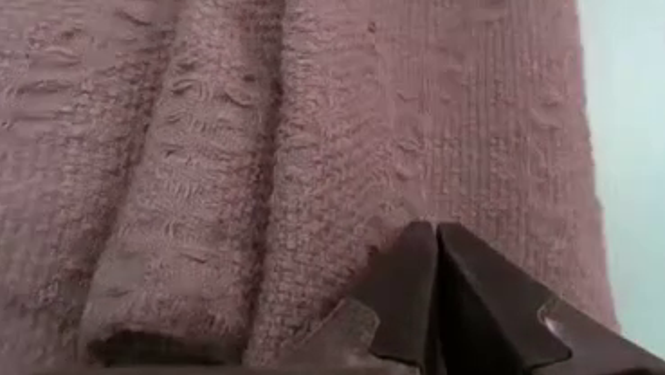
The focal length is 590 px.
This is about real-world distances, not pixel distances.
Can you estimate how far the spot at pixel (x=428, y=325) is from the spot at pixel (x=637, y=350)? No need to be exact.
1 inch.

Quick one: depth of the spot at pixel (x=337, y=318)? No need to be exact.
3 inches.

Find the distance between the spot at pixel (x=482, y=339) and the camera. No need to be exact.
3 inches.

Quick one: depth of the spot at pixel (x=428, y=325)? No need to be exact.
3 inches.

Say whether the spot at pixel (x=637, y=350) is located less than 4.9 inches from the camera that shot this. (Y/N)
Y.

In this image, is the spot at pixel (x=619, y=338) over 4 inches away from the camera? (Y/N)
N.

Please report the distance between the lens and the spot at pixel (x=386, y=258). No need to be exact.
3 inches.

